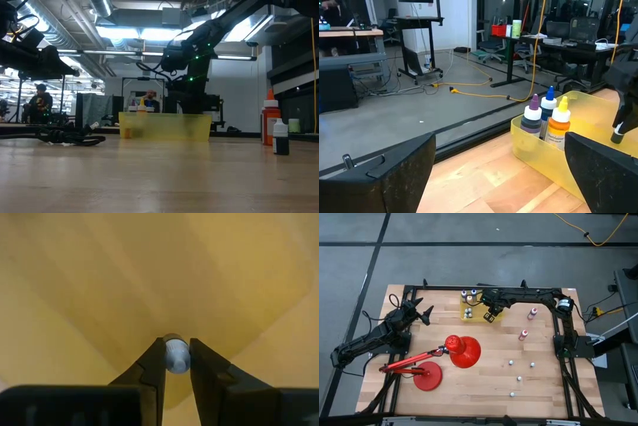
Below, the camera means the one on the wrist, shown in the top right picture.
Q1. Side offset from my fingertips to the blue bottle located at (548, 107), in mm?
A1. 106 millimeters to the right.

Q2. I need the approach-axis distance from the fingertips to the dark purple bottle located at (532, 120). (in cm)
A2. 18.9 centimeters more.

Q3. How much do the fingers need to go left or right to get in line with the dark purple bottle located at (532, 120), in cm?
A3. It comes to 6.8 centimeters to the right.

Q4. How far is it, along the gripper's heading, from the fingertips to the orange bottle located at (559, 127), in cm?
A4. About 17.7 centimeters.

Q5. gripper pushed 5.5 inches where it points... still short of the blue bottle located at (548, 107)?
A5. yes

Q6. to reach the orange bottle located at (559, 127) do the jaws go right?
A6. yes

